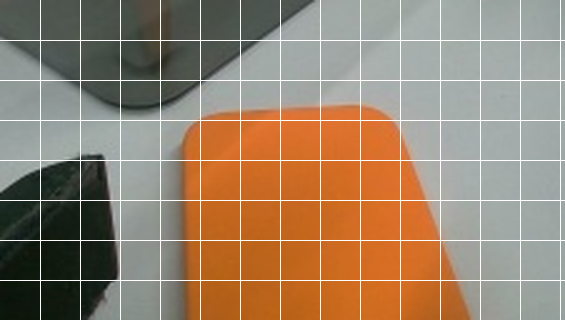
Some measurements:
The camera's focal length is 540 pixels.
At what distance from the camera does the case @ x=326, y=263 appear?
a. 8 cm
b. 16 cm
b
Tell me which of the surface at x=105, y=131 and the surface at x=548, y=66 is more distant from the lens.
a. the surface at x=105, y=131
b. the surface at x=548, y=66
b
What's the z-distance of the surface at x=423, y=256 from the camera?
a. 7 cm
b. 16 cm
b
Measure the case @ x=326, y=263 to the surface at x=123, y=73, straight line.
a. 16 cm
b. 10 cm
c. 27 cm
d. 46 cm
b
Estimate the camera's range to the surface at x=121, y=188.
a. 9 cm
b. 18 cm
b
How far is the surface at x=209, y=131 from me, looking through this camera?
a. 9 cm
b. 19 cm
b
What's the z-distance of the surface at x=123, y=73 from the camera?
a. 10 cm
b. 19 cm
b
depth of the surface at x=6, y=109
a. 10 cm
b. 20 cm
b
